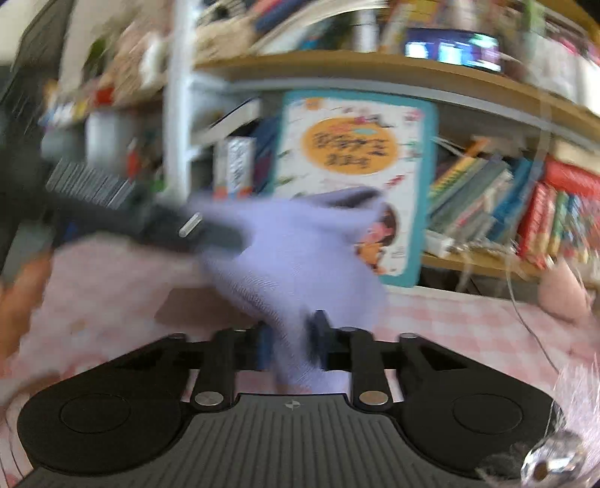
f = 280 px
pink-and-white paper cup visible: false
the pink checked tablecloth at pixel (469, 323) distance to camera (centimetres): 29
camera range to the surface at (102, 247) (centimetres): 46
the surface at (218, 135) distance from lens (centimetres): 46
